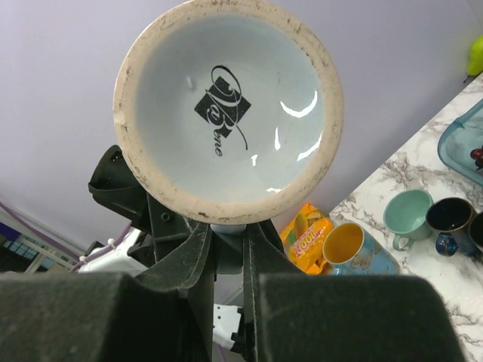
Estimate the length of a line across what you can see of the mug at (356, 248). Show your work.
Actual span ≈ 10.4 cm
Edge pixels: (323, 248), (384, 248)
Span in pixels = 384 − 323 = 61 px
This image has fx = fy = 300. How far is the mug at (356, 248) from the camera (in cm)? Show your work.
Depth = focal length × actual span ÷ span in pixels = 300 × 10.4 ÷ 61 = 51.1 cm
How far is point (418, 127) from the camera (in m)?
0.751
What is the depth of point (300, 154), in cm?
8.6
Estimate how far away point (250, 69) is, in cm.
8.6
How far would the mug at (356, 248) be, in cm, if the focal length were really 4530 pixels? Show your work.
Depth = focal length × actual span ÷ span in pixels = 4530 × 10.4 ÷ 61 = 772.3 cm
